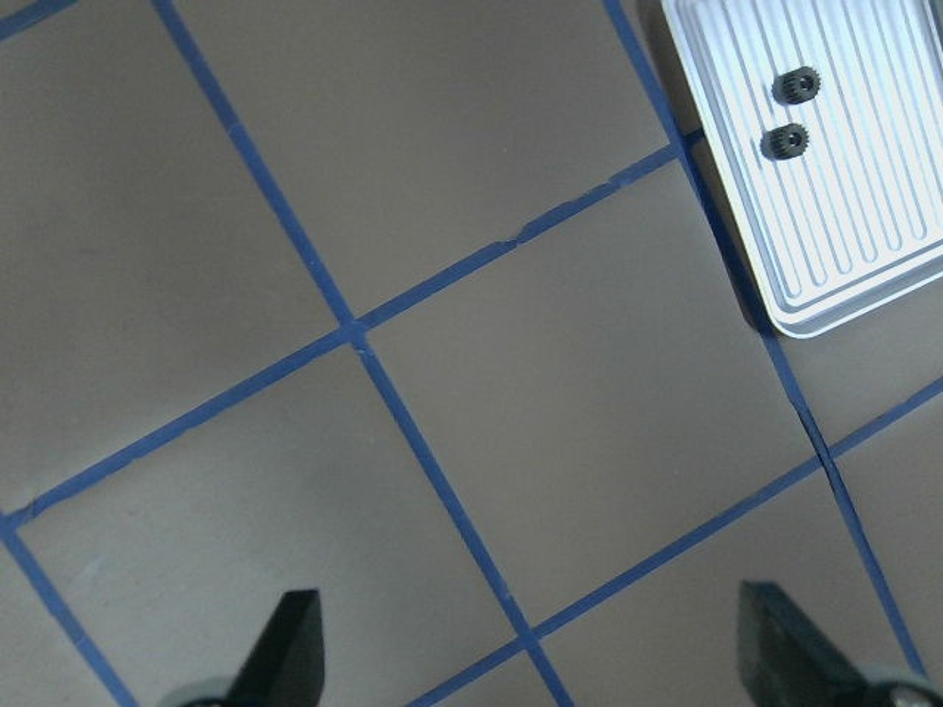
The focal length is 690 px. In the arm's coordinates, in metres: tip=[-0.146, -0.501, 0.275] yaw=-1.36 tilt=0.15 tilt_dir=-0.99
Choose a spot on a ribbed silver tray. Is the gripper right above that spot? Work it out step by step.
Ribbed silver tray: pixel (870, 221)
Spot straight below the gripper: (435, 419)
Gap right in the image ≈ 0.298 m
Gap up in the image ≈ 0.124 m
Image right, in the arm's axes = (cos(yaw), sin(yaw)) = (cos(-1.36), sin(-1.36)) = (0.209, -0.978)
Image up, in the arm's axes = (-sin(yaw), cos(yaw)) = (0.978, 0.209)
Move = gap right · image right + gap up · image up = 0.298 · (0.209, -0.978) + 0.124 · (0.978, 0.209) = (0.184, -0.266) m
Target = tip + move = (-0.146, -0.501) + (0.184, -0.266) = (0.038, -0.767) m
Distance to move = √(0.184² + (-0.266)²) = 0.323 m
Lined up (within 0.02 m)? 0.323 ≥ 0.02, so no
